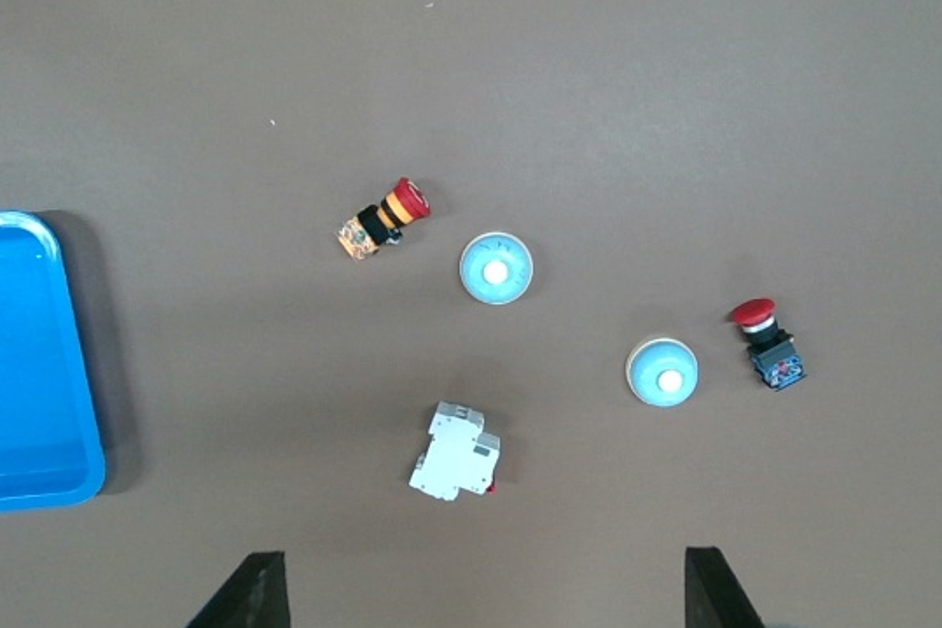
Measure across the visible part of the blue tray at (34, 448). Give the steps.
True size: about 25.7 cm
Opposite edges: (35, 217), (35, 506)
Apparent size = 506 - 217 = 289 px
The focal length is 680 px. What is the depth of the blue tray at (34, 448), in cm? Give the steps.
Distance = focal length * true size / apparent size = 680 * 25.7 / 289 = 60.5 cm
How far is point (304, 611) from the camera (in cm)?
65.8
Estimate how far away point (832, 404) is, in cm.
63.0
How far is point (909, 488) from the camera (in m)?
0.646
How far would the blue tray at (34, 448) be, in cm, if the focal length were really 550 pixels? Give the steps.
Distance = focal length * true size / apparent size = 550 * 25.7 / 289 = 48.9 cm
